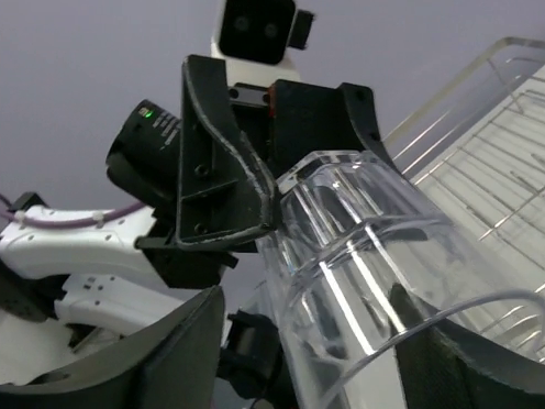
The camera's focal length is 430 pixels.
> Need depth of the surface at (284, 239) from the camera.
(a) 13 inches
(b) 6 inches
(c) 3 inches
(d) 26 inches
(b) 6 inches
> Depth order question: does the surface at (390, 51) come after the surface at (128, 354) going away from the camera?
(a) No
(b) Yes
(b) Yes
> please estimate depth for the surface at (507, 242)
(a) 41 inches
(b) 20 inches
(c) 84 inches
(b) 20 inches
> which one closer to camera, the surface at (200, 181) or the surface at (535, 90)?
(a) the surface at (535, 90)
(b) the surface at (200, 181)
(b) the surface at (200, 181)
